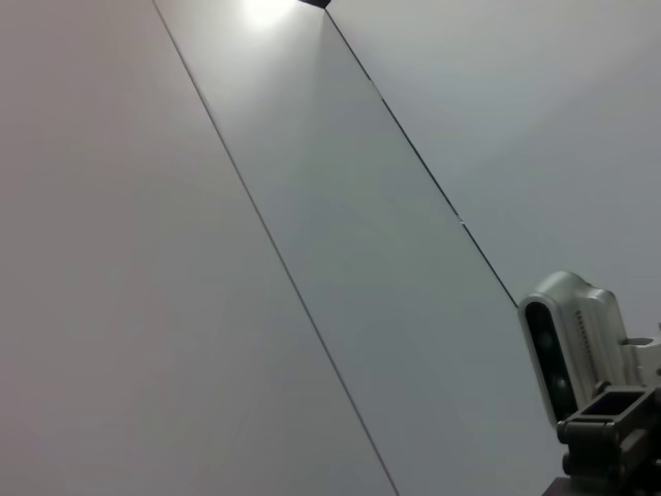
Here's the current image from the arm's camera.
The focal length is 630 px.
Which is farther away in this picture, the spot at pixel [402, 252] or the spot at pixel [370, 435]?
It would be the spot at pixel [402, 252].
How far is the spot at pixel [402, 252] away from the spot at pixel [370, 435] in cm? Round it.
Best guess: 31 cm.
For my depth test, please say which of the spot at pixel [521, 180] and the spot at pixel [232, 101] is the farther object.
the spot at pixel [521, 180]
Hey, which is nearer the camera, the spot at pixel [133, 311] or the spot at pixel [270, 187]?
the spot at pixel [133, 311]
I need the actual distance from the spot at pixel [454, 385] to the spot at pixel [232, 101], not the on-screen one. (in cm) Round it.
About 46 cm, straight-line.
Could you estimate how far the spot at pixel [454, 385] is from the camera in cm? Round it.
Approximately 75 cm.
